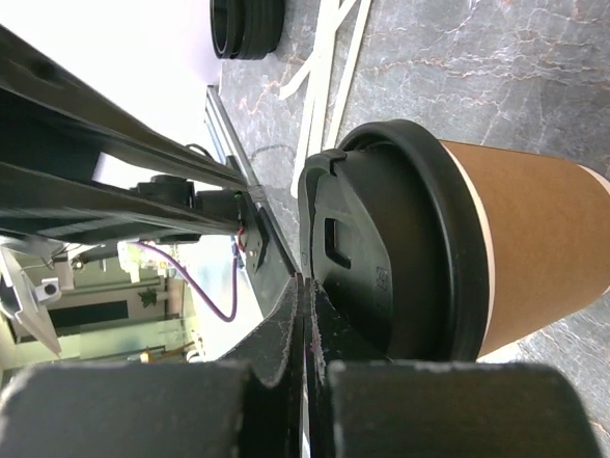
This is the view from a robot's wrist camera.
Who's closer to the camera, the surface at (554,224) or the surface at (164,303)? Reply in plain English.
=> The surface at (554,224) is closer.
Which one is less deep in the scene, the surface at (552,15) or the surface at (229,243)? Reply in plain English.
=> The surface at (552,15) sits closer.
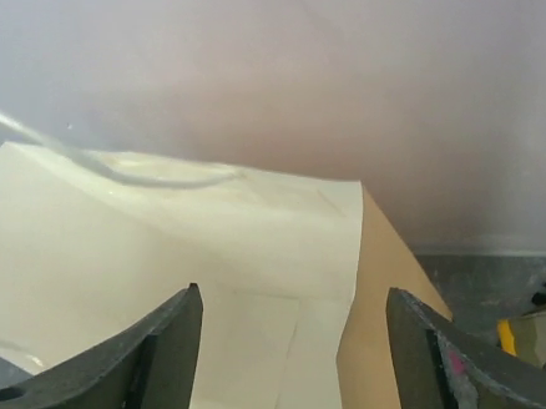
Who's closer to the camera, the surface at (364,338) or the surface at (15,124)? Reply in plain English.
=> The surface at (364,338) is closer.
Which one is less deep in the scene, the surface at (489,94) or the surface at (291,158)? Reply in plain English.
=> The surface at (489,94) sits closer.
